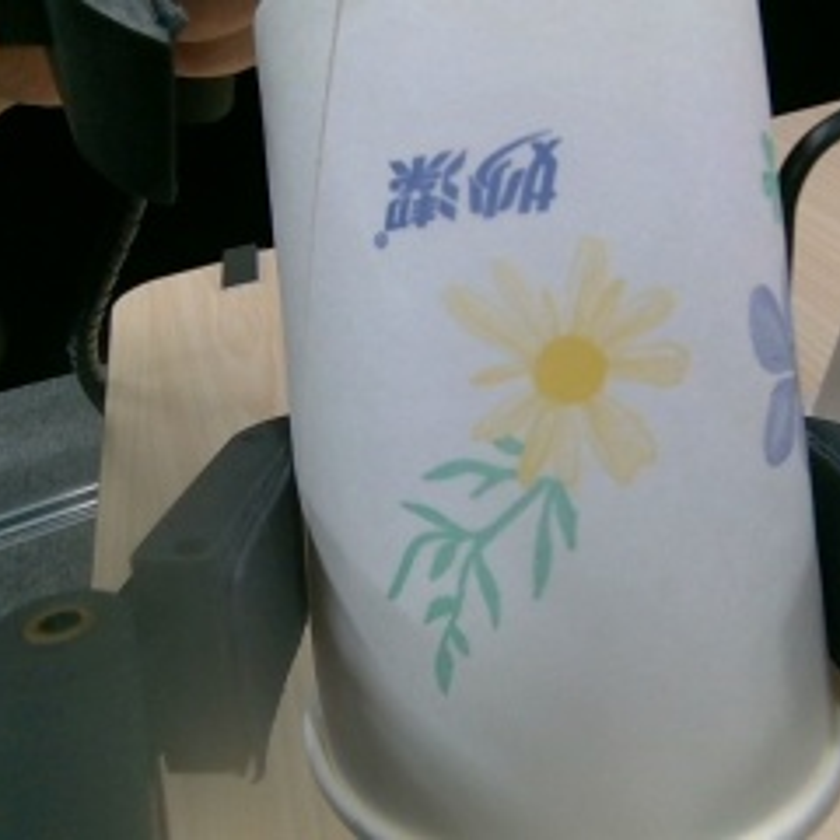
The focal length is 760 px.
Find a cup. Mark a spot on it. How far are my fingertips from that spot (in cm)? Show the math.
Where the fingertips would meet: at (541, 463), depth ≈ 11.2 cm
Cup: at (572, 656), depth ≈ 6.6 cm
Ahead = object depth − fingertip depth = 6.6 − 11.2 = -4.6 cm
Right of the fingertips ≈ -0.1 cm
Down from the fingertips ≈ 1.4 cm
Distance = √(ahead² + right² + down²) = √((-4.6)² + (-0.1)² + 1.4²) = 4.8 cm
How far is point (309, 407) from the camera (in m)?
0.07
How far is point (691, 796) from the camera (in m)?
0.07
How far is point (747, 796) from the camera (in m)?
0.07
